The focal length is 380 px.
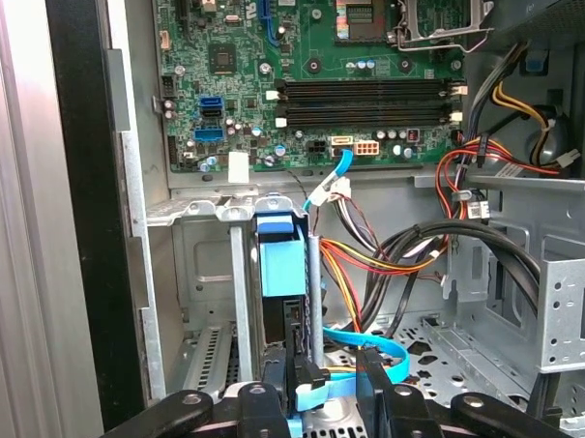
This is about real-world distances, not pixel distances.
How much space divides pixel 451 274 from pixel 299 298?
6.33 inches

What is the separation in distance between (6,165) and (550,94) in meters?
0.474

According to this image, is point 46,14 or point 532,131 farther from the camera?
point 532,131

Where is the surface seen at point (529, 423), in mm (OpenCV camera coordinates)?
(59, 50, 93)

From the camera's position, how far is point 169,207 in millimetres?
236

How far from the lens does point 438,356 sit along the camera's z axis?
0.303 m

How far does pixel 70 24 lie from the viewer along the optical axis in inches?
5.71

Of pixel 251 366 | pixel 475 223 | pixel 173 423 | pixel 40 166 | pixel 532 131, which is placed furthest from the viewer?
pixel 532 131

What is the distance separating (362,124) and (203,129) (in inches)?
5.05

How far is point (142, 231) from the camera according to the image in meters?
0.165

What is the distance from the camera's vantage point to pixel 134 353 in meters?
0.165

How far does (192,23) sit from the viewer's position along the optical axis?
0.967 ft

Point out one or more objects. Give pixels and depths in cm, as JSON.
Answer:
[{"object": "disk", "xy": [279, 277], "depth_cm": 18.4}]

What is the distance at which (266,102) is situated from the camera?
1.009ft

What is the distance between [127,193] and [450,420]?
0.143 m

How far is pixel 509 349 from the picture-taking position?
278 mm

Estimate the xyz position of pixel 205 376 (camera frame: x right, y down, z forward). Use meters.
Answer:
(-0.058, 0.105, 0.254)

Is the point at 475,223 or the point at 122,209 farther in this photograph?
the point at 475,223
